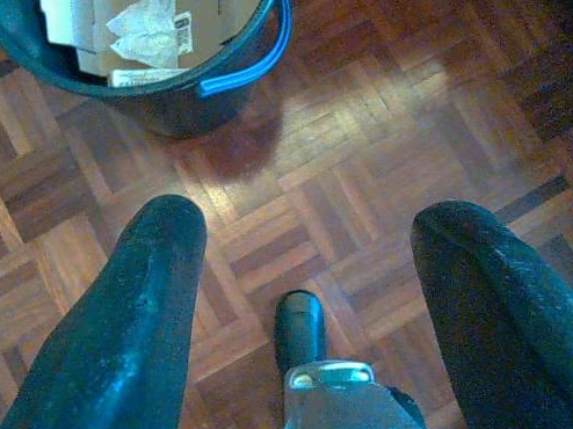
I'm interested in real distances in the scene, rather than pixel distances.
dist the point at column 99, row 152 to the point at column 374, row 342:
48 cm
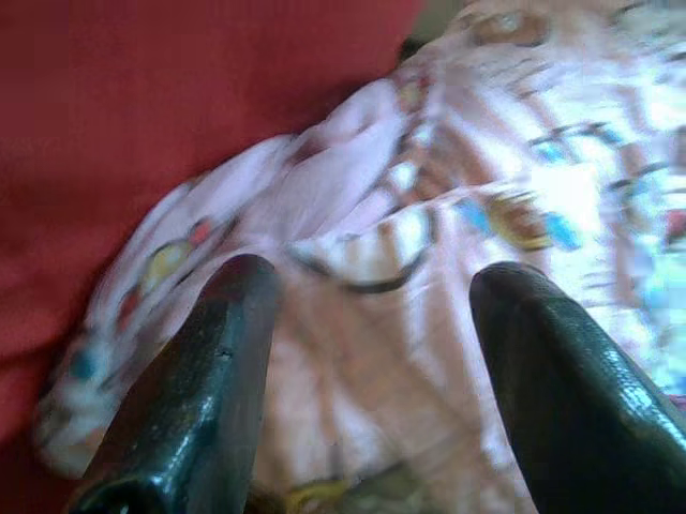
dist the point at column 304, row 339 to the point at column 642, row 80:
76 cm
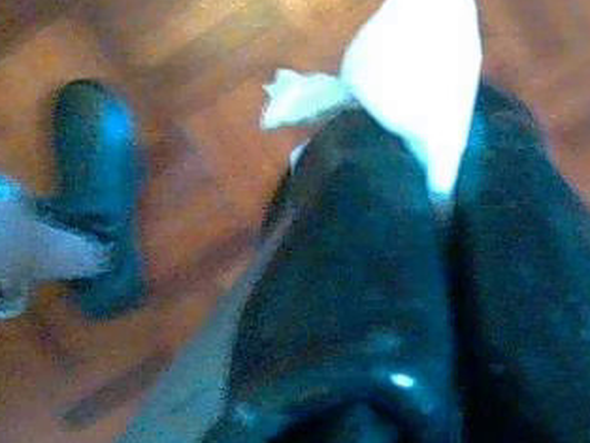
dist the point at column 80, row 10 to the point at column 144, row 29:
5 cm
